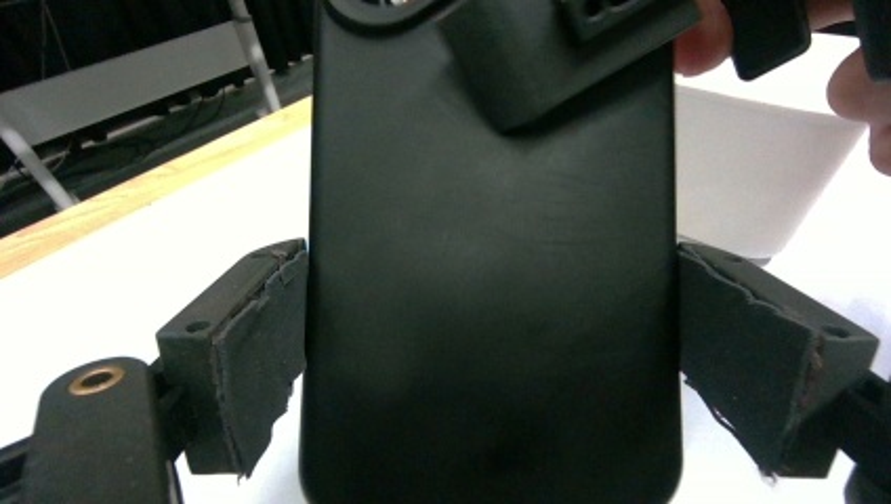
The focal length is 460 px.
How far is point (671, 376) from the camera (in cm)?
8.7
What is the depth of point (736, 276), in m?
0.077
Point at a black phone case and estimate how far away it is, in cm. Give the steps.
Location: (490, 383)
Edge pixels: (312, 255), (673, 255)
Span in pixels = 673 - 312 = 361 px
Actual span: about 7.0 cm
Distance from the camera = focal length * actual span / span in pixels = 460 * 7.0 / 361 = 8.9 cm
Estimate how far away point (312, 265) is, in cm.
8.9
